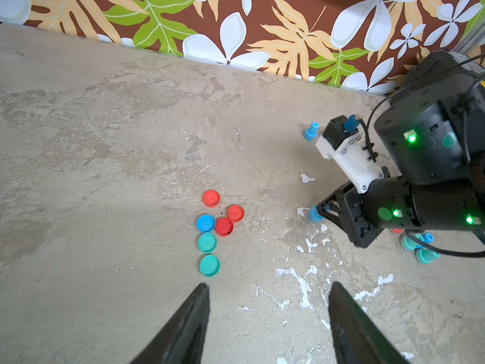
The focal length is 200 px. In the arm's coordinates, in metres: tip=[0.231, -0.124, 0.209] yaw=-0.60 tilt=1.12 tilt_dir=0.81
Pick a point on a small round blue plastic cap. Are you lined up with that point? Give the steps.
Small round blue plastic cap: at (206, 221)
Going straight down, the gripper lands at: (221, 320)
Error right in the picture ≈ -0.039 m
Error up in the picture ≈ 0.114 m
Picture right, in the arm's axes = (cos(yaw), sin(yaw)) = (cos(-0.60), sin(-0.60)) = (0.825, -0.565)
Picture up, in the arm's axes = (-sin(yaw), cos(yaw)) = (0.565, 0.825)
Move = error right × picture right + error up × picture up = -0.039 × (0.825, -0.565) + 0.114 × (0.565, 0.825) = (0.032, 0.116) m
Target = tip + move = (0.231, -0.124) + (0.032, 0.116) = (0.263, -0.008) m
Length of the move = √(0.032² + 0.116²) = 0.120 m
Lined up (within 0.02 m)? 0.120 ≥ 0.02, so no
